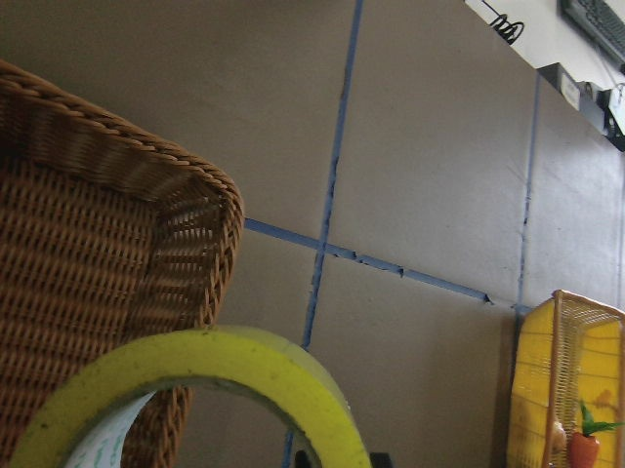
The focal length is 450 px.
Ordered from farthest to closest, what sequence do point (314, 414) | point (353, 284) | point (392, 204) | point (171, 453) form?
point (392, 204) → point (353, 284) → point (171, 453) → point (314, 414)

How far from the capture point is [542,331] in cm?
64.3

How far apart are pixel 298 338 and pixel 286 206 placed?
126 mm

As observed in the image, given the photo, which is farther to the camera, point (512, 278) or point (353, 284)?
point (512, 278)

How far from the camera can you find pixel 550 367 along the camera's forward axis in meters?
0.62

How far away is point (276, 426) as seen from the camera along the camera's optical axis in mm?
415

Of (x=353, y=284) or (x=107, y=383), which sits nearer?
(x=107, y=383)

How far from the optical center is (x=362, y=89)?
48.8 centimetres

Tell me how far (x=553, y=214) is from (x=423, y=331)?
13.29 inches

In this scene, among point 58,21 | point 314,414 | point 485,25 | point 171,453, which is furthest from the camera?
point 485,25

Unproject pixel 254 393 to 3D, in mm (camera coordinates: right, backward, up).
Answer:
(-16, -121, -42)

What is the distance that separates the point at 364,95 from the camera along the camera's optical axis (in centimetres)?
49.0

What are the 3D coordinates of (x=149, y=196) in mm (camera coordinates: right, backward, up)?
(-121, -338, 30)

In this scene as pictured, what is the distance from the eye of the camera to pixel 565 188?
73.7 centimetres

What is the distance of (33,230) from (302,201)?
0.23 meters

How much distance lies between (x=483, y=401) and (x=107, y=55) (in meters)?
0.57

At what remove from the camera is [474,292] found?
0.59 m

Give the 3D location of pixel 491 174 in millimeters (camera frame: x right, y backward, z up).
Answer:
(243, -618, 85)

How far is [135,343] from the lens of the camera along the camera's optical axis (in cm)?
12.8

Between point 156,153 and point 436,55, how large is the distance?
1.319 feet

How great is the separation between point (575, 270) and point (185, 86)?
672mm

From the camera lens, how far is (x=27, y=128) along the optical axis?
275 millimetres

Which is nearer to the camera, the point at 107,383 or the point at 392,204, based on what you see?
the point at 107,383
